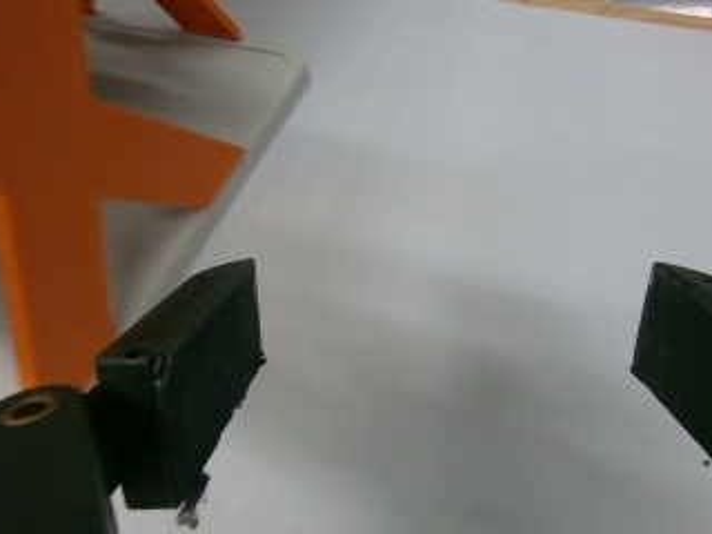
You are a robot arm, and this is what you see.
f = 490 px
Now determine: the orange cross-shaped leg located at (52, 167) or the spot at pixel (615, 332), which is farther from the camera?
spot at pixel (615, 332)
Quick one: the spot at pixel (34, 43) or the spot at pixel (566, 388), which is farther out from the camera?
spot at pixel (566, 388)
what is distance of the spot at pixel (586, 325) to the camera
Measure in metres.
0.189
Distance, the orange cross-shaped leg located at (52, 167) to the spot at pixel (34, 43) (metres)?
0.033
depth from camera for the spot at pixel (194, 72)
Measure in metres.
0.283
how far is it the spot at pixel (194, 72) to the spot at pixel (586, 325)
Measure in metres.
0.247
